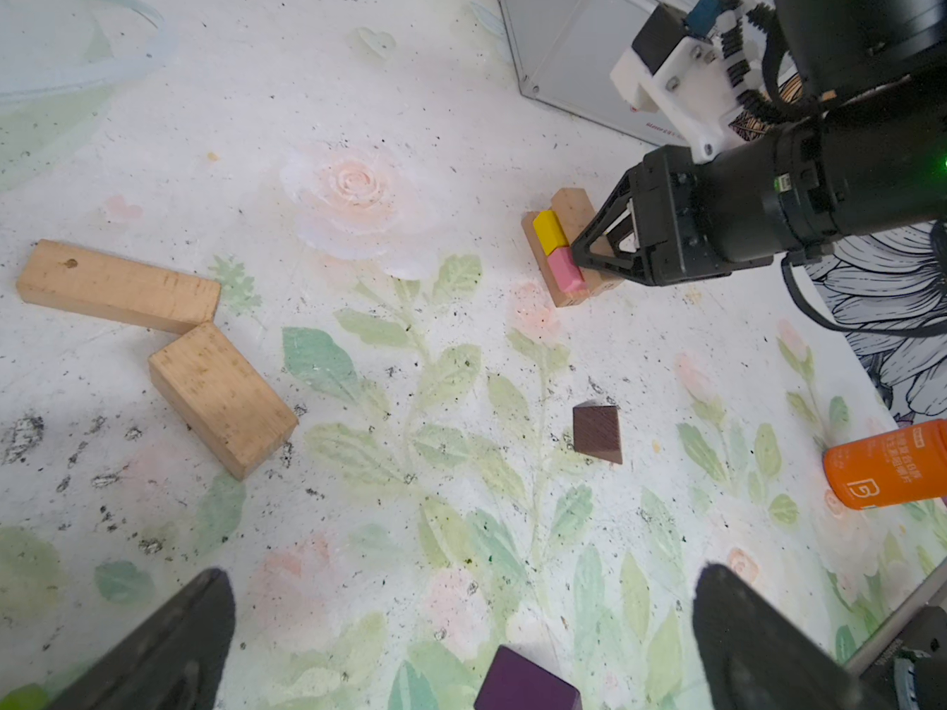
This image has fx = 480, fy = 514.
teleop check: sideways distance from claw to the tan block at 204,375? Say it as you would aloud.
Left by eleven centimetres
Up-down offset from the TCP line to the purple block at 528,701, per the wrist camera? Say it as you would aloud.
Down by fifteen centimetres
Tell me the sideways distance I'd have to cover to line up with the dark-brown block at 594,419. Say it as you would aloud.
Right by nine centimetres
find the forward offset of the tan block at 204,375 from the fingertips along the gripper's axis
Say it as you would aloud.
Eleven centimetres
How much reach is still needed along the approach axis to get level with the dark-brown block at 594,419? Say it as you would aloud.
Twenty centimetres
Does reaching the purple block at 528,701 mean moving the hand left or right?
Right
